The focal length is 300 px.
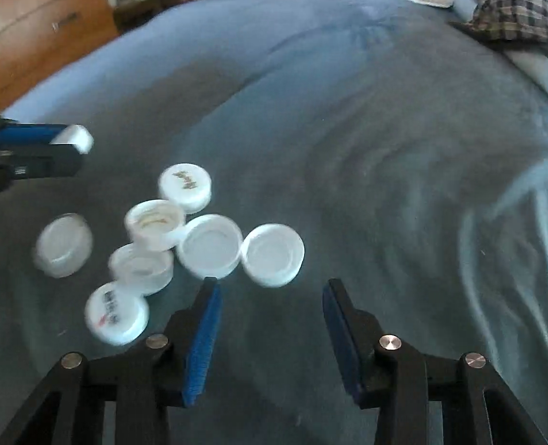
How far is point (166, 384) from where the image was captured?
0.196ft

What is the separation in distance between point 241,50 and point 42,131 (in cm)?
22.9

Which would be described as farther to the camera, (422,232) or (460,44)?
(460,44)

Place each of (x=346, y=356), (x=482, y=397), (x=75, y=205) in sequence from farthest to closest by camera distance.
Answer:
1. (x=75, y=205)
2. (x=346, y=356)
3. (x=482, y=397)

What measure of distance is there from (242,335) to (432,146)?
7.65 inches

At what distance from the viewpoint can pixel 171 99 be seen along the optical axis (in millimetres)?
235

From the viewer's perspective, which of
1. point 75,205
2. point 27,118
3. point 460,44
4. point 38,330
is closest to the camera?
point 38,330

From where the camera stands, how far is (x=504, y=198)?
175 millimetres

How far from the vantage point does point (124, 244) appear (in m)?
0.152

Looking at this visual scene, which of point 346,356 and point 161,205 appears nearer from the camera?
point 346,356

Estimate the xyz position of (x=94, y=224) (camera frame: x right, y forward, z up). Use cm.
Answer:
(-11.1, 16.0, -0.2)

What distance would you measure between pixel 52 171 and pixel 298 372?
16.2cm

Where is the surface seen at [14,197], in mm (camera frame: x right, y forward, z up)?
(-213, 172, 18)

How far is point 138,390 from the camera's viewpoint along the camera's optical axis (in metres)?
0.053

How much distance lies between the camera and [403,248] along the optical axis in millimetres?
155

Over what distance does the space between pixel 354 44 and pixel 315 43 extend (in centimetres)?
5.2

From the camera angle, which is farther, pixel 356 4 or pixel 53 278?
pixel 356 4

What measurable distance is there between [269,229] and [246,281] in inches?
1.12

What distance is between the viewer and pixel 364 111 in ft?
0.745

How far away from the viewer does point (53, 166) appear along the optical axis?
12.6 cm

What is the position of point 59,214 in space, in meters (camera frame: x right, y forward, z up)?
(-0.147, 0.164, 0.004)

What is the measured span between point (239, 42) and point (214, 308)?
31.6 cm

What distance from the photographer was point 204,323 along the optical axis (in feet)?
0.279
